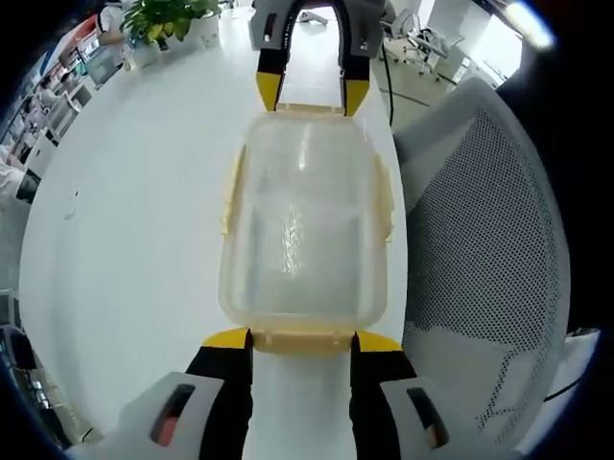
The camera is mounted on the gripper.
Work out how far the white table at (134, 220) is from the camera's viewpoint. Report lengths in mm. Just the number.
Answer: 200
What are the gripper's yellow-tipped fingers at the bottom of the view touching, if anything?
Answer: They are at the cream-coloured latch on the near end of a clear plastic container.
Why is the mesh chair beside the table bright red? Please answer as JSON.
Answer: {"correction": "The mesh chair beside the table is grey, not bright red."}
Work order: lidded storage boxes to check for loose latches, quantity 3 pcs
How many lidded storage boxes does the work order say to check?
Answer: 3 pcs
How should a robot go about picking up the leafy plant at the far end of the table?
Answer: Grip it gently by its pot and keep it upright, so the leaves aren't crushed.
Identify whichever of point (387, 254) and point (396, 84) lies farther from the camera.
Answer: point (396, 84)
